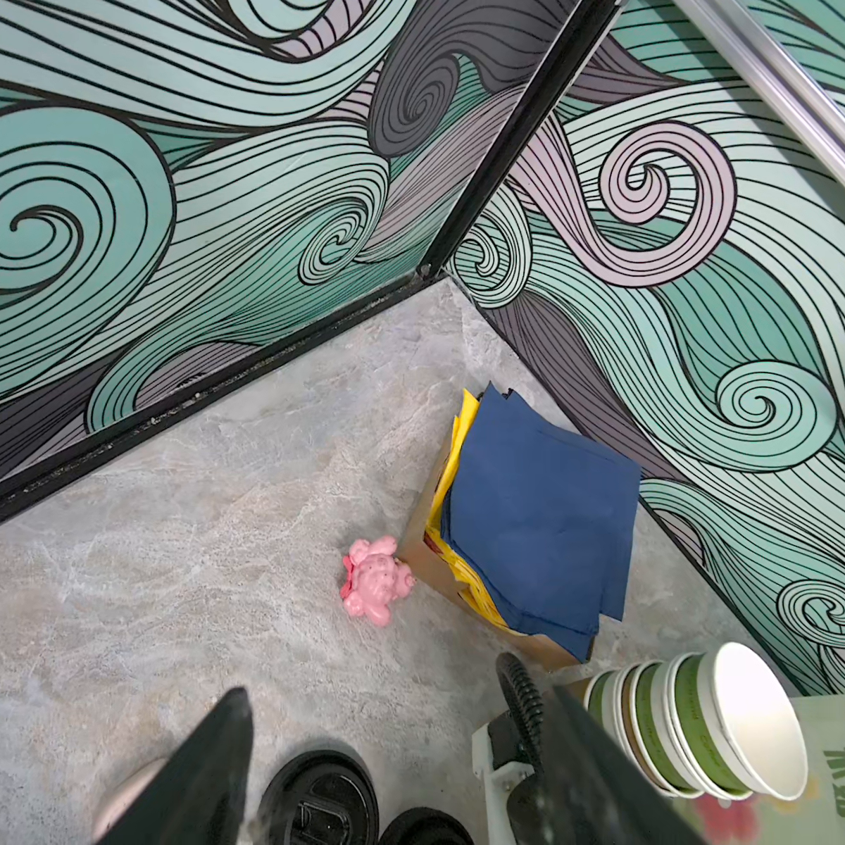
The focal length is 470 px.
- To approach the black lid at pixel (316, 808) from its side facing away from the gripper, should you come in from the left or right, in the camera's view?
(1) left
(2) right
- (1)
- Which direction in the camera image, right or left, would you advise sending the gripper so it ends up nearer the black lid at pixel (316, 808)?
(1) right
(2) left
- (2)
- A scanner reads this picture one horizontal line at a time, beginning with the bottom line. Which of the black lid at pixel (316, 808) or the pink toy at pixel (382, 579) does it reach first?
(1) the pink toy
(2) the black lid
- (2)
